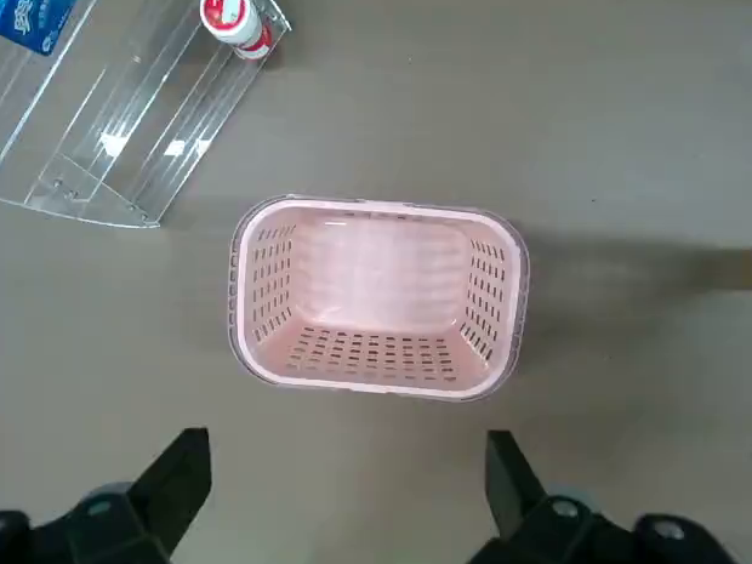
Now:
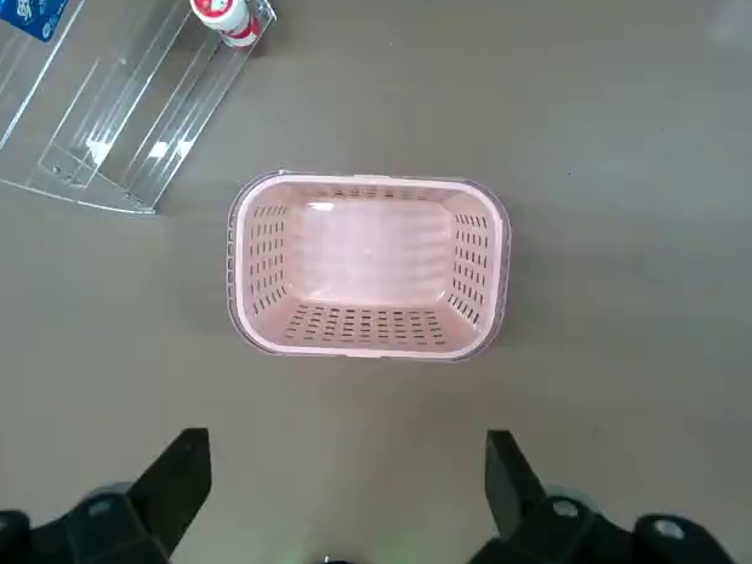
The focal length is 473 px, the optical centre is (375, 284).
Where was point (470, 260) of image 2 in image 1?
[484, 290]
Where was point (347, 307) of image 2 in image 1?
[354, 332]
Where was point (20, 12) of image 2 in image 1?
[17, 26]
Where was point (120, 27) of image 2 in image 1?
[130, 35]
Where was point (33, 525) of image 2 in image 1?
on the gripper
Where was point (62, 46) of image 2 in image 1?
[70, 54]
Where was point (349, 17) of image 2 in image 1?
[367, 30]
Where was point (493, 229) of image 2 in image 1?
[510, 263]
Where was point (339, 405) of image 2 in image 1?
[342, 431]
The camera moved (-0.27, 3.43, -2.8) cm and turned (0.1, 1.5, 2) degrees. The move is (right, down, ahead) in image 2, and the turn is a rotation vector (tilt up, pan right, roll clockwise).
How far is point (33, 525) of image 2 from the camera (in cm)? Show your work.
Match in image 1: it moves with the camera, so can't triangulate
Estimated depth ≈ 74.7 cm
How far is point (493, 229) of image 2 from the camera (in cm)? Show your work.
Match in image 1: (510, 263)
Lens distortion: small
With the camera's turn undone = (510, 263) rotated by (-0.1, -1.5, -2) degrees = (496, 260)
Disparity in y = 260 - 229 = 31 px
Pixels from centre = 260 - 284 = -24 px
Depth = (focal length * move down - pixels from centre * move ahead) / disparity = (473 * 3.43 - (-24) * (-2.8)) / 31 = (1622.39 - 67.2) / 31 = 1555.19 / 31 = 50.2 cm
